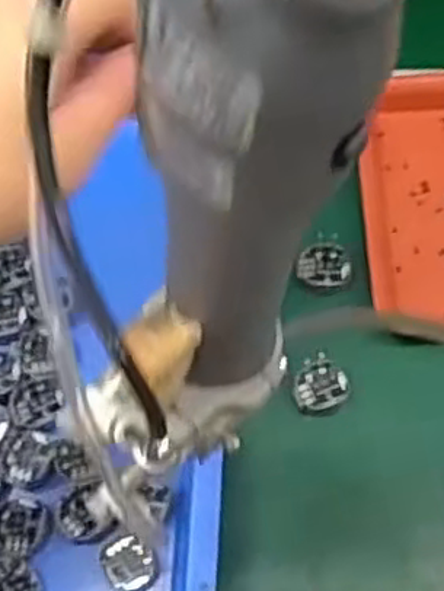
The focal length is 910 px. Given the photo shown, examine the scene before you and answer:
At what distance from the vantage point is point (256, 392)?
0.869 feet

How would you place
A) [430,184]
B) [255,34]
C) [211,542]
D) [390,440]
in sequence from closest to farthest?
[255,34] < [211,542] < [390,440] < [430,184]

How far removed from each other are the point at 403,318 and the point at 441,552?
0.405ft

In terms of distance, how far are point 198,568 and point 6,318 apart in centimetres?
17.1

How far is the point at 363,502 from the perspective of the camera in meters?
0.439

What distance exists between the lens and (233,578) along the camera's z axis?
43.0 centimetres

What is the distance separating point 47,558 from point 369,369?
186mm

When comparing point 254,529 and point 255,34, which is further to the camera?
point 254,529

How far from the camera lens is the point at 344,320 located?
483mm

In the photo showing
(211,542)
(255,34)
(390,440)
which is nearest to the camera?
(255,34)

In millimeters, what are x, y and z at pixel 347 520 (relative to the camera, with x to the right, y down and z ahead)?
(61, 110, 434)

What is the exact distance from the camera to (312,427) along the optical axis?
1.510ft

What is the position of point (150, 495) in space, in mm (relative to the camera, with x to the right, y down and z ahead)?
(-35, 97, 442)

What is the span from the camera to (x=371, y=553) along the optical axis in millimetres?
425

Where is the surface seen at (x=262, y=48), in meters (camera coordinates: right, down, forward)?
(0.006, -0.035, 0.134)

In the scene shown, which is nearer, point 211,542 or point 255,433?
point 211,542

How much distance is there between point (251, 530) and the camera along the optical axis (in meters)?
0.435

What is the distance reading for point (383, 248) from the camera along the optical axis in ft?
1.616

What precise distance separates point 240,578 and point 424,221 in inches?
8.60

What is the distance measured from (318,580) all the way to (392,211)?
20.7cm

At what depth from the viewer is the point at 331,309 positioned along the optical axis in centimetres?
48.6

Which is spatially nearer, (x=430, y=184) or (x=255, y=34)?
(x=255, y=34)
